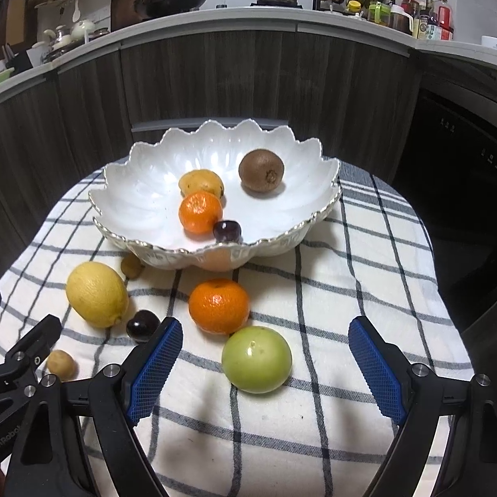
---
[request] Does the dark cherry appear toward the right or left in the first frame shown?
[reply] left
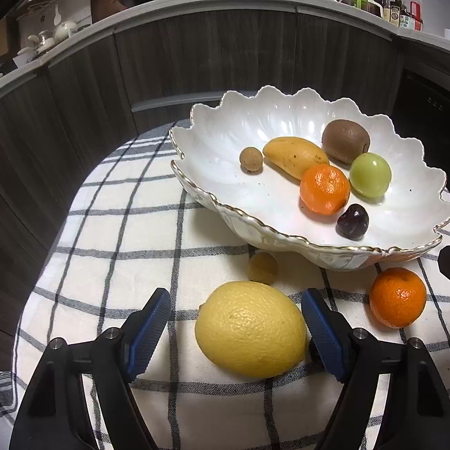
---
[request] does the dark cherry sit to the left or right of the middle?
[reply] right
